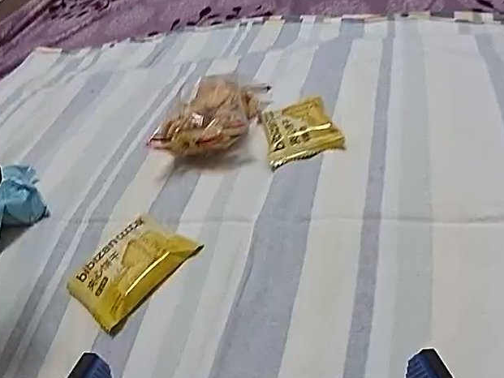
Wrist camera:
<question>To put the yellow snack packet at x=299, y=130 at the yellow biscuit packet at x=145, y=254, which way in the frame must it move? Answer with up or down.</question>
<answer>down</answer>
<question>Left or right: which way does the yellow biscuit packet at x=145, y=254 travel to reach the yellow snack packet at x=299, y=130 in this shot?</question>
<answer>right</answer>
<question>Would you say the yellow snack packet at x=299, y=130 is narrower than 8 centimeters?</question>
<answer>yes</answer>
